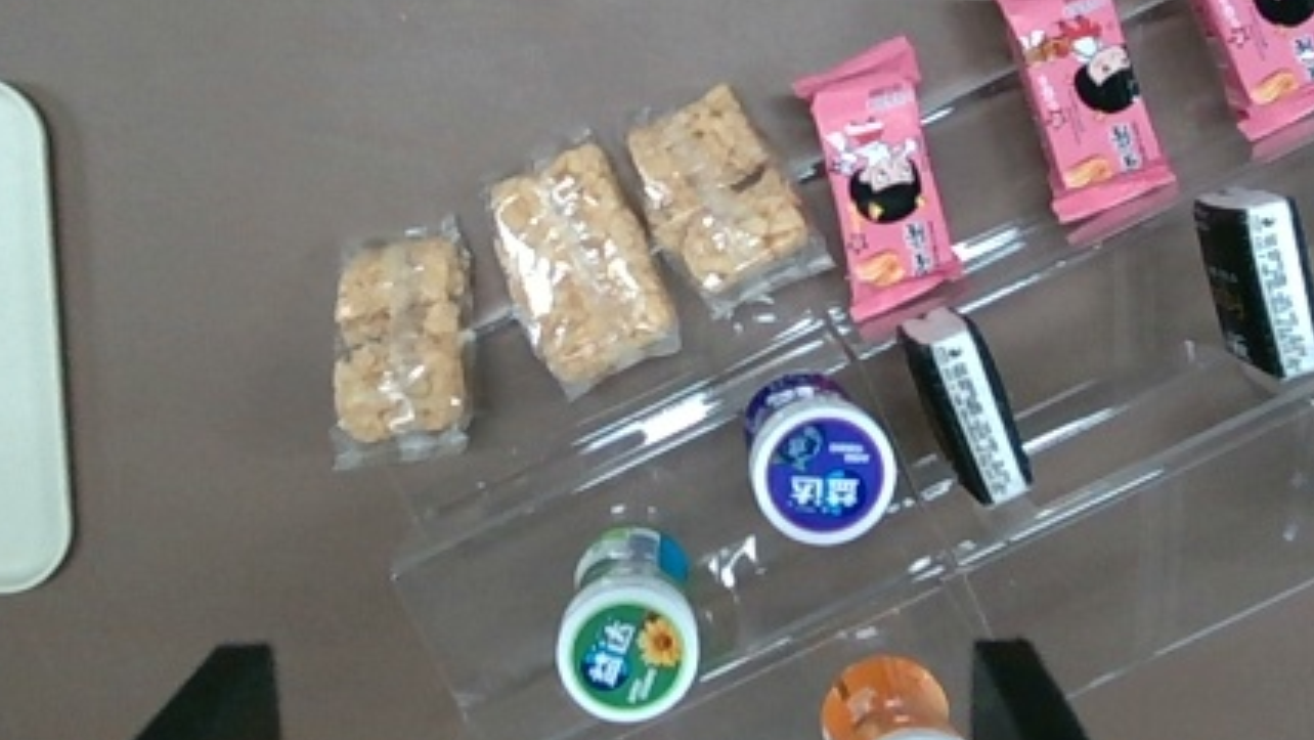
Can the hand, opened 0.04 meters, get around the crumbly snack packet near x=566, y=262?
No
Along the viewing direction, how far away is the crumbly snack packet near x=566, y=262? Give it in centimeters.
57.8 centimeters
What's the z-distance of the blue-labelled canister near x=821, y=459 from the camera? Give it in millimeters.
453 millimeters
